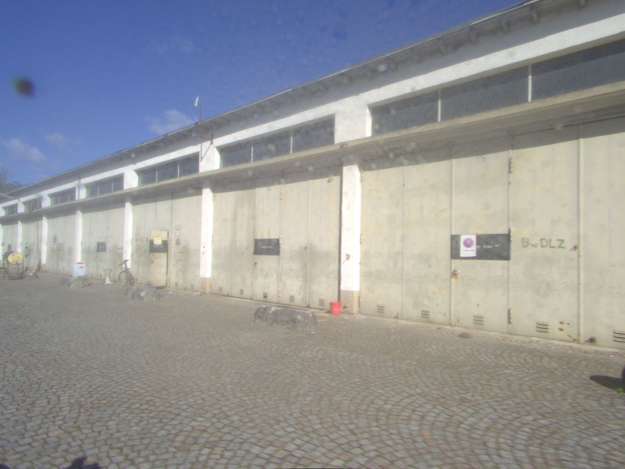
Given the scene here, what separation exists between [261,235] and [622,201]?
8.41m

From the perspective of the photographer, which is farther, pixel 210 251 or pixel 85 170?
pixel 85 170

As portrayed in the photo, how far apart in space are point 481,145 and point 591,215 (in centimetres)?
225

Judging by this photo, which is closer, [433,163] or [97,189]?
[433,163]

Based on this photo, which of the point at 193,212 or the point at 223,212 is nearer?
the point at 223,212

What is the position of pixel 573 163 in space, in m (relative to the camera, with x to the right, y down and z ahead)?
(4.39, -1.14, 6.45)

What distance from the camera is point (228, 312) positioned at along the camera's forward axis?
31.2 feet

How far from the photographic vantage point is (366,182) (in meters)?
9.12

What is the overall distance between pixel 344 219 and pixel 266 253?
303 cm

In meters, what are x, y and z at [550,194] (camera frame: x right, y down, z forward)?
(4.14, -0.68, 6.65)

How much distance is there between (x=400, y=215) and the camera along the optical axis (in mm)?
8508

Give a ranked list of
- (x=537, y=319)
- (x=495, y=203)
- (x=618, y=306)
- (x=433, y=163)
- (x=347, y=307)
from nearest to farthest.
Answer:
(x=618, y=306)
(x=537, y=319)
(x=495, y=203)
(x=433, y=163)
(x=347, y=307)

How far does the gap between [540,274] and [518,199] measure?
1.34 metres

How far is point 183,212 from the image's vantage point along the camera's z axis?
14.4m

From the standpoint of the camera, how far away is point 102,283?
16.5 meters

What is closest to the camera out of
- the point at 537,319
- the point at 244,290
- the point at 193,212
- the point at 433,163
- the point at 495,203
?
the point at 537,319

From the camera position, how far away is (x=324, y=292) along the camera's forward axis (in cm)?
974

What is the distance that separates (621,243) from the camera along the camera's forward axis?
19.6 ft

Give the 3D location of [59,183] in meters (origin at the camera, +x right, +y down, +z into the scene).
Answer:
(-15.41, -2.99, 23.50)

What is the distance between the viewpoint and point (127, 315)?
8.59 metres

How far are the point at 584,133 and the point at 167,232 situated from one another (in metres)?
13.3

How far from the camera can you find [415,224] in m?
8.26

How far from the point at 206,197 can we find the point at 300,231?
4536 millimetres
